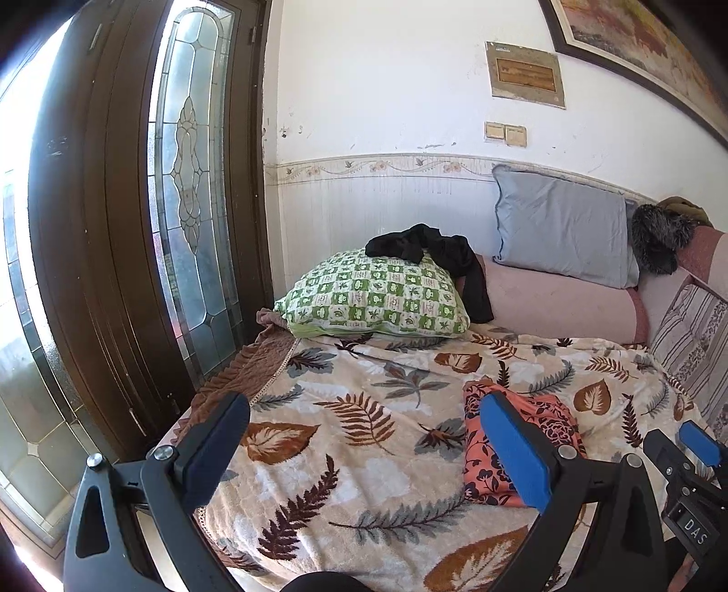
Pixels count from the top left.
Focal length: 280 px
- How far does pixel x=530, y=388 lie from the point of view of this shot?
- 57.8 cm
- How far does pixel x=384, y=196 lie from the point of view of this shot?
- 106.9 cm
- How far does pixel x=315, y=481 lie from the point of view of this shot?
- 37.9 cm
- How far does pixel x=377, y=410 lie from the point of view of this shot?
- 53.8 cm
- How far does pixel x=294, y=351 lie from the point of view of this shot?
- 73.5 cm
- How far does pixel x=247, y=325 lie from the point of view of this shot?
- 119.3 cm
